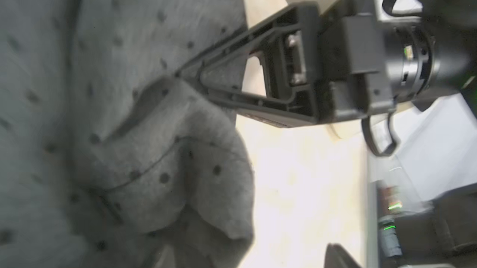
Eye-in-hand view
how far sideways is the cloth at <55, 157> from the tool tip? My estimate is 76 millimetres left.
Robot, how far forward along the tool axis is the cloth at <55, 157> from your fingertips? 21 millimetres.
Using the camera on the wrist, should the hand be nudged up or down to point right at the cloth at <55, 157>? Up.
